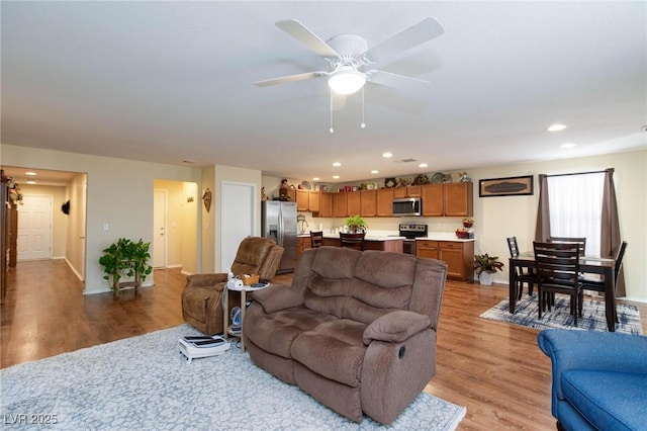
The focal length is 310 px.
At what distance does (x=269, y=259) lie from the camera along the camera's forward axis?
3709 millimetres

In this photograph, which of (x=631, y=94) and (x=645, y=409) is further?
(x=631, y=94)

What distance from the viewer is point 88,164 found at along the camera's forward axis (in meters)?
5.29

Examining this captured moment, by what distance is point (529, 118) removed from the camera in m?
3.39

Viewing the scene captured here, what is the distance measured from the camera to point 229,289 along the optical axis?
3.20 m

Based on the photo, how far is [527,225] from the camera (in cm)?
599

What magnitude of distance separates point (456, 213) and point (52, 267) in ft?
33.2

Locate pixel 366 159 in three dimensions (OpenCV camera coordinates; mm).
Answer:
(786, -1026, 5668)

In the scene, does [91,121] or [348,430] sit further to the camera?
[91,121]

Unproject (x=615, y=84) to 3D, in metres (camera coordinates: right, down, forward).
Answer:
(2.38, -1.07, 2.53)

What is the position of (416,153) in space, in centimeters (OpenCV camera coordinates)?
(153, -103, 514)

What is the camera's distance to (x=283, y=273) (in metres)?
7.37

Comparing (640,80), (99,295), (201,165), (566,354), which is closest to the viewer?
(566,354)

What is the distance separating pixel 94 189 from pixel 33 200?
6372 millimetres

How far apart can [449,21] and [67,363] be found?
154 inches

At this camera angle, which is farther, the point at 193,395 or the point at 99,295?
the point at 99,295

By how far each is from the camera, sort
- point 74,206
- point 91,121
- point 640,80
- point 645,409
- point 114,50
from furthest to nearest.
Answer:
point 74,206
point 91,121
point 640,80
point 114,50
point 645,409

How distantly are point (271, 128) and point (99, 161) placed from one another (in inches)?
144

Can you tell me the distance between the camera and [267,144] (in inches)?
178

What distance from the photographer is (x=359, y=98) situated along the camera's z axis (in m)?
2.88

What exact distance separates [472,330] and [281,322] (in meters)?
2.38

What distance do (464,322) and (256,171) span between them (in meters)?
4.97

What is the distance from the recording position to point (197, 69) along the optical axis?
2.29 metres
